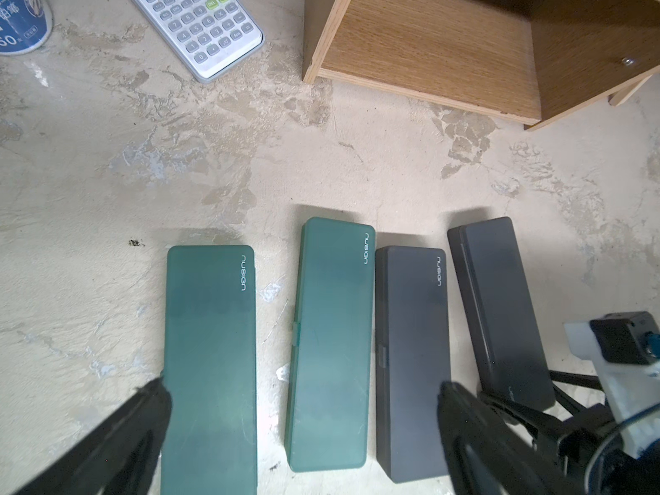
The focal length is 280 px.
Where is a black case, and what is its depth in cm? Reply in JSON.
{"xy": [412, 349], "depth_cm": 26.2}
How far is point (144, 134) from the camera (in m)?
0.25
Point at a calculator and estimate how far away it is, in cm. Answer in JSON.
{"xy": [202, 21], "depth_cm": 25.7}
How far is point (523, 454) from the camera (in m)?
0.07
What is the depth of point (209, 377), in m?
0.21
